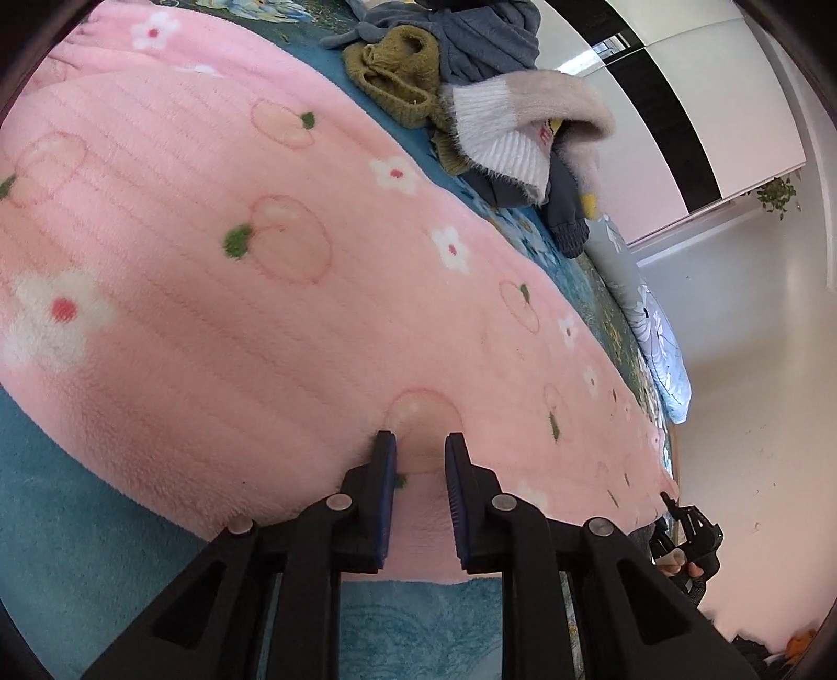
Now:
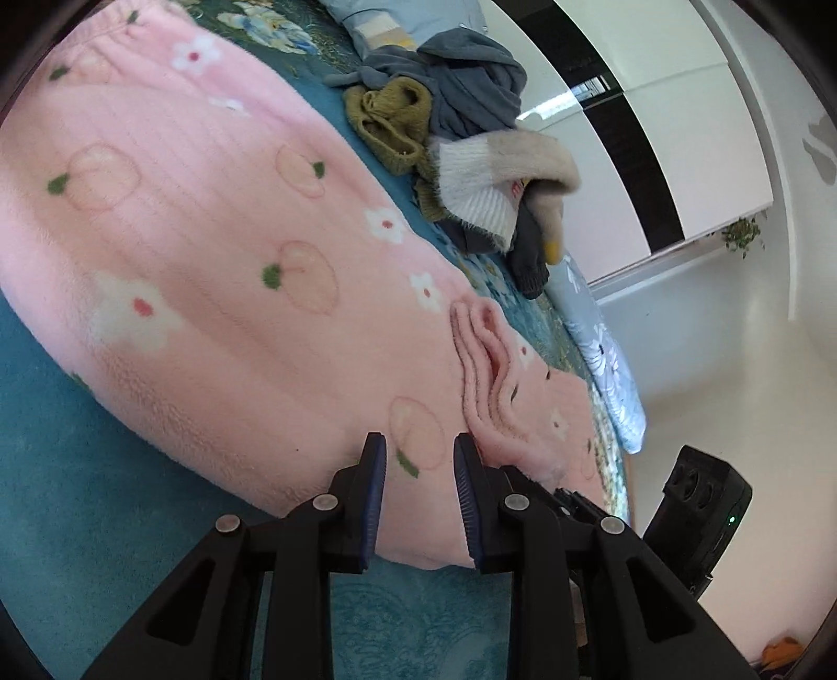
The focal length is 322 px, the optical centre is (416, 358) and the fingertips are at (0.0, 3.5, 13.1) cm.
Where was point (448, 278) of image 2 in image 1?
[477, 233]
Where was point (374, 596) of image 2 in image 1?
[384, 618]
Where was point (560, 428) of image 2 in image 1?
[602, 402]
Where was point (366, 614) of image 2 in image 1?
[374, 638]
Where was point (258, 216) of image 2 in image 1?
[225, 173]
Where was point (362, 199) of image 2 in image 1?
[365, 148]
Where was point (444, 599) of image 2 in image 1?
[473, 613]
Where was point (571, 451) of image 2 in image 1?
[613, 427]
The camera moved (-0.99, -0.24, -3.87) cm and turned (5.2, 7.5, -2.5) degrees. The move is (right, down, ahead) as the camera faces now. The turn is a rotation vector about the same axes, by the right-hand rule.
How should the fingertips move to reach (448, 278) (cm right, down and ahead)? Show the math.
In image 1: (477, 233)
Lens distortion: too large to triangulate
Depth ≈ 26.5 cm
Right of the camera ≈ 2.7 cm
Down from the camera ≈ -6.8 cm
From the fingertips = (right, down, depth) - fingertips = (2.7, -6.8, 26.5) - (0.0, 3.5, 13.1) = (2.7, -10.3, 13.4) cm
Between the fingers? no
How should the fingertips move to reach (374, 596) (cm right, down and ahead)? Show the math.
In image 1: (384, 618)
Lens distortion: too large to triangulate
Depth ≈ 12.7 cm
Right of the camera ≈ -2.0 cm
Down from the camera ≈ 11.8 cm
From the fingertips = (right, down, depth) - fingertips = (-2.0, 11.8, 12.7) - (0.0, 3.5, 13.1) = (-2.0, 8.3, -0.4) cm
Between the fingers? no
